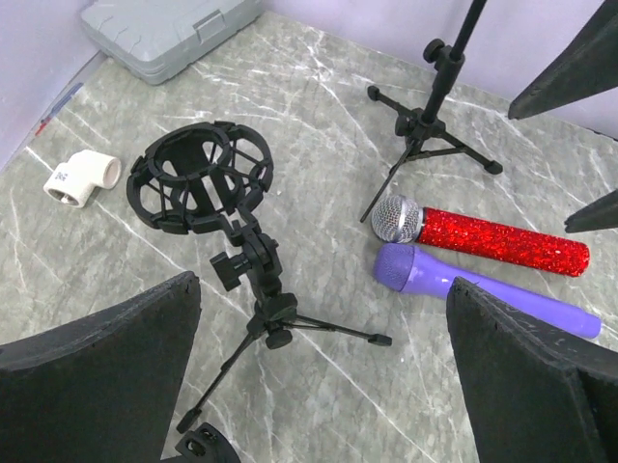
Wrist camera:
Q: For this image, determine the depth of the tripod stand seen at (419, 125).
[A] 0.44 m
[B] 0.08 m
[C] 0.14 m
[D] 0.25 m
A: A
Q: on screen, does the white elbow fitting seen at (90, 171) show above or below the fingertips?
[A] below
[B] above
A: B
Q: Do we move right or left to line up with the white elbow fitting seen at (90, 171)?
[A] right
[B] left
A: B
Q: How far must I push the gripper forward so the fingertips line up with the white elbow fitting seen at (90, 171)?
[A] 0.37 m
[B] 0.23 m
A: B
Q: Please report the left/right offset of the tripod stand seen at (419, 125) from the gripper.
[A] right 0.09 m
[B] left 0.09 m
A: A
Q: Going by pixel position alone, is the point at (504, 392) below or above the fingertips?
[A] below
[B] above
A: A
